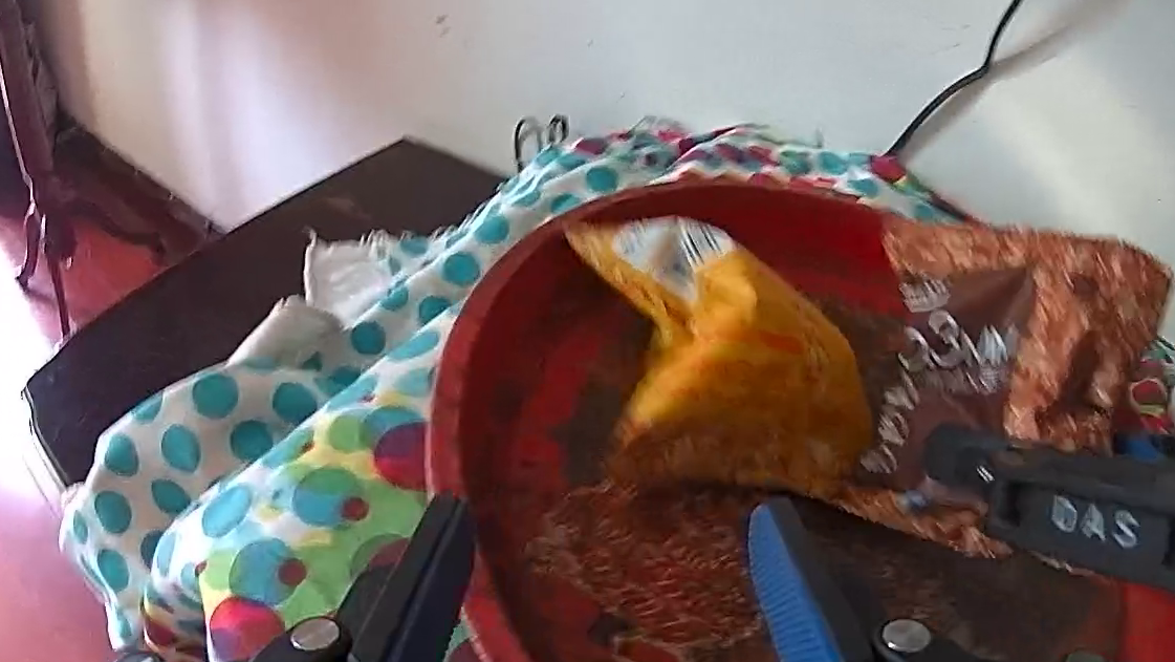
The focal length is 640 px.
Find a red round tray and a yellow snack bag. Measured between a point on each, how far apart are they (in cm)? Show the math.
Red round tray: at (542, 357), depth ≈ 25.2 cm
Yellow snack bag: at (752, 390), depth ≈ 20.0 cm
Gap across the image ≈ 7.2 cm
Depth gap = 25.2 - 20.0 = 5.2 cm
Distance = √(gap across the image² + depth gap²) = √(7.2² + 5.2²) = 8.9 cm
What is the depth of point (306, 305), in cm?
35.5
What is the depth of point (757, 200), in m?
0.32
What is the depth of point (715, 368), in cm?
19.6
